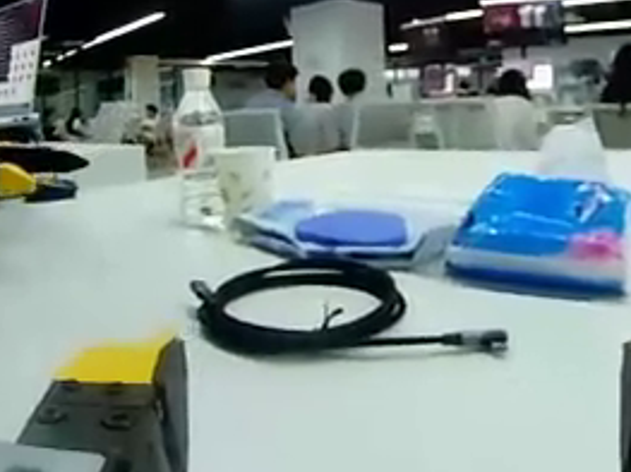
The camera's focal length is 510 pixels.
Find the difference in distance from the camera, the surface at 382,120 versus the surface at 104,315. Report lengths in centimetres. 282.6cm.
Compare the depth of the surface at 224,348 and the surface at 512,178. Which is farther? The surface at 512,178.
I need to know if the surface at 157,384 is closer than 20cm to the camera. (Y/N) Y.
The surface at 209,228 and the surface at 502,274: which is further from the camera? The surface at 209,228.
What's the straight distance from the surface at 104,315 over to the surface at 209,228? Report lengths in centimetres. 26.5cm.
